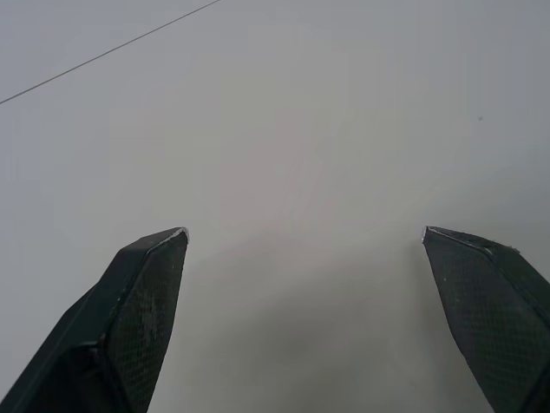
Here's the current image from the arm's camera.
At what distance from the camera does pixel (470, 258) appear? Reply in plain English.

The camera sees pixel (470, 258) at a depth of 0.076 meters.

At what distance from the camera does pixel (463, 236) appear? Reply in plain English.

The camera sees pixel (463, 236) at a depth of 0.085 meters.

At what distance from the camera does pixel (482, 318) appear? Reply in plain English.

The camera sees pixel (482, 318) at a depth of 0.072 meters.

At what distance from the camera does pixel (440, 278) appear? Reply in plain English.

The camera sees pixel (440, 278) at a depth of 0.092 meters.

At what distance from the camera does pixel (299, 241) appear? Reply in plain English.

The camera sees pixel (299, 241) at a depth of 0.136 meters.

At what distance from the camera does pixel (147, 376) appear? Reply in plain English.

The camera sees pixel (147, 376) at a depth of 0.068 meters.

